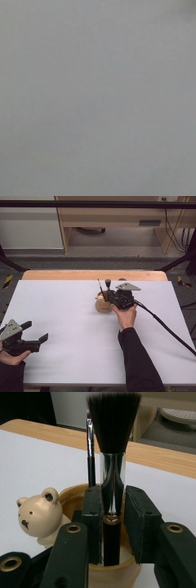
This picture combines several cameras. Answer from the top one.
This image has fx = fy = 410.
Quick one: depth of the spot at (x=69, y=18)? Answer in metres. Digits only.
0.307
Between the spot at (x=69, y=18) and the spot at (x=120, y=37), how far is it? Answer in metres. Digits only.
0.043
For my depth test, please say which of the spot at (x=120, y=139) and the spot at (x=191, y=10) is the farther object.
spot at (x=191, y=10)
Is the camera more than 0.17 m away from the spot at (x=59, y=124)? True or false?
True.
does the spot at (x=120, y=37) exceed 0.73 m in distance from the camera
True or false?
False.
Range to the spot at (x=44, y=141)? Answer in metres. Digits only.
0.225
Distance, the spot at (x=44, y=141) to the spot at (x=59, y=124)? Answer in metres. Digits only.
0.015
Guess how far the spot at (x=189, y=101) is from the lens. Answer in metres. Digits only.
0.251
